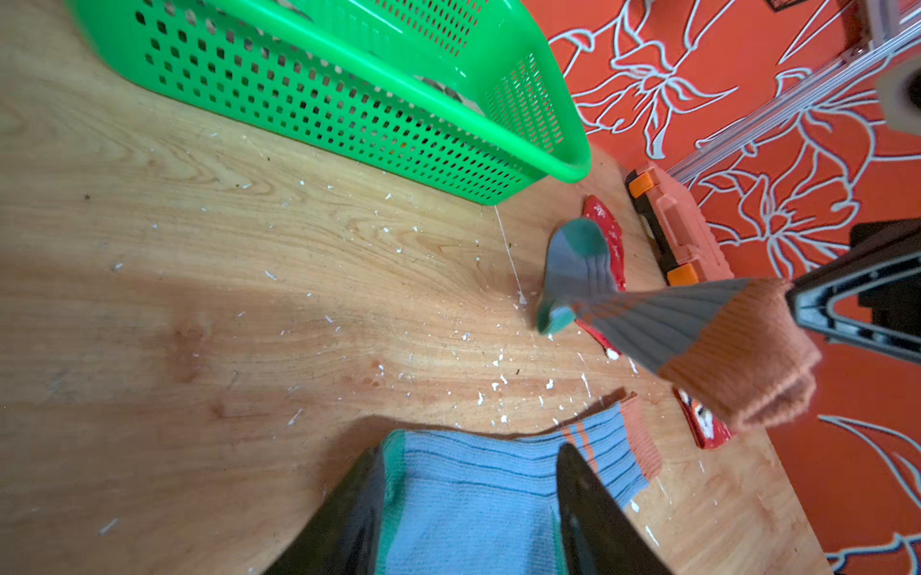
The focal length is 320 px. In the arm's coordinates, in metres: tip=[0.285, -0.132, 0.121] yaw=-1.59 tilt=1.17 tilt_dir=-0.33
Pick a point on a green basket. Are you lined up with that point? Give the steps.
Green basket: at (423, 88)
Where the gripper would land if it went straight down: (350, 482)
Error right in the picture ≈ -0.028 m (as if seen from straight overhead; perspective puts the point's pixel right of the landing spot)
Error up in the picture ≈ 0.166 m
Picture right, in the arm's axes = (cos(yaw), sin(yaw)) = (cos(-1.59), sin(-1.59)) = (-0.019, -1.000)
Picture up, in the arm's axes = (-sin(yaw), cos(yaw)) = (1.000, -0.019)
Move = error right · picture right + error up · picture up = -0.028 · (-0.019, -1.000) + 0.166 · (1.000, -0.019) = (0.167, 0.025) m
New position = tip + move = (0.285, -0.132) + (0.167, 0.025) = (0.452, -0.107) m
Distance to move = √(0.167² + 0.025²) = 0.169 m
Lined up (within 0.02 m)? 0.169 ≥ 0.02, so no
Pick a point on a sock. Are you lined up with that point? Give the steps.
Sock: at (714, 336)
Where the gripper would land if it went straight down: (350, 482)
Error right in the picture ≈ 0.111 m
Error up in the picture ≈ 0.050 m
Picture right, in the arm's axes = (cos(yaw), sin(yaw)) = (cos(-1.59), sin(-1.59)) = (-0.019, -1.000)
Picture up, in the arm's axes = (-sin(yaw), cos(yaw)) = (1.000, -0.019)
Move = error right · picture right + error up · picture up = 0.111 · (-0.019, -1.000) + 0.050 · (1.000, -0.019) = (0.048, -0.112) m
New position = tip + move = (0.285, -0.132) + (0.048, -0.112) = (0.333, -0.244) m
Distance to move = √(0.048² + (-0.112)²) = 0.122 m
Lined up (within 0.02 m)? 0.122 ≥ 0.02, so no
